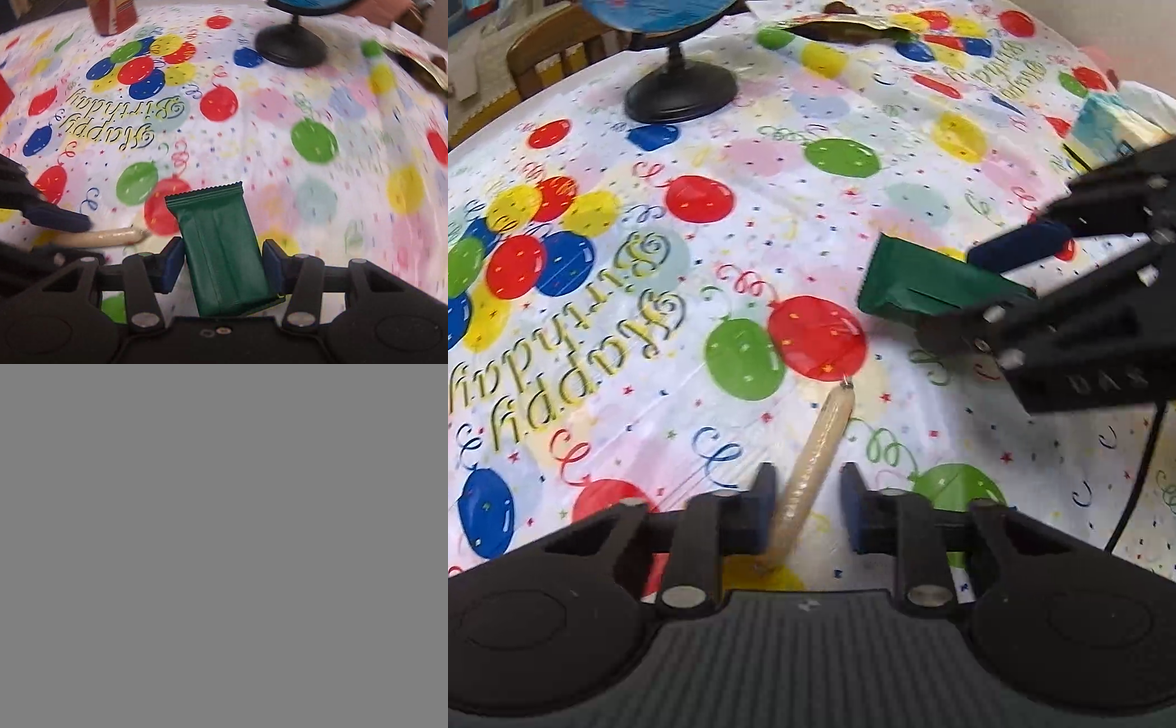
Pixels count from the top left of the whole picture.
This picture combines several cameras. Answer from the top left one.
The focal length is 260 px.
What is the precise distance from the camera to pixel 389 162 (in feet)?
0.71

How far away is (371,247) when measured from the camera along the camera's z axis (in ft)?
0.59

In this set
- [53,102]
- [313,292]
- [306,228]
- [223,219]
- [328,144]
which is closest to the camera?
[313,292]

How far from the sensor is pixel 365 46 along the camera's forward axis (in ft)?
0.95

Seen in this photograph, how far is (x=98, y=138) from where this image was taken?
243mm

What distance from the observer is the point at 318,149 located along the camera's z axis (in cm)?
22.8

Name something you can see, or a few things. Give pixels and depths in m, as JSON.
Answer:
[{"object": "green snack packet", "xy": [219, 242], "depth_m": 0.147}, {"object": "sausage", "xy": [102, 237], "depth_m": 0.187}]

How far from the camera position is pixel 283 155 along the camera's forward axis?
225mm

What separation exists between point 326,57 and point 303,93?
8.8cm

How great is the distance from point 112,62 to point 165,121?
0.15 meters

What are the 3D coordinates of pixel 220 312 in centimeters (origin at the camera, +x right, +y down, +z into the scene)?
(-0.2, 6.8, 12.6)

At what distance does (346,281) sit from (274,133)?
17.5 centimetres

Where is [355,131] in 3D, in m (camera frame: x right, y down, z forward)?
(0.131, -0.051, 0.238)

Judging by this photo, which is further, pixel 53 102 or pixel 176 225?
pixel 53 102

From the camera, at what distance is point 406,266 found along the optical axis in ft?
0.56

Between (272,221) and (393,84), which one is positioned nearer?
(272,221)

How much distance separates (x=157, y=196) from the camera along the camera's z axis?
0.21m

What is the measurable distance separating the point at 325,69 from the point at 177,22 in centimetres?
23.5
